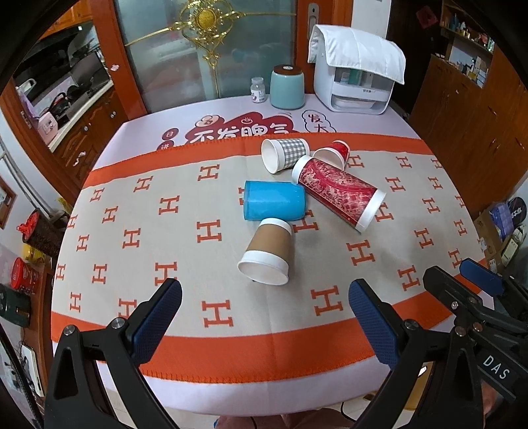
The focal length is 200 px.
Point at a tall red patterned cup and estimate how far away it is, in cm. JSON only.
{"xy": [340, 193], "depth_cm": 33.9}
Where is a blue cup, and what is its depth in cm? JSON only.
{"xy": [274, 205], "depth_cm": 34.8}
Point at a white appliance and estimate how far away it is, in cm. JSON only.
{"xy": [354, 82], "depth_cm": 51.5}
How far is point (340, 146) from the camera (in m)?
0.417
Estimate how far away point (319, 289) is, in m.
0.324
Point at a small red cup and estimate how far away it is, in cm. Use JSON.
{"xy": [333, 152], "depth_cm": 38.9}
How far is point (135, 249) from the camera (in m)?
0.368
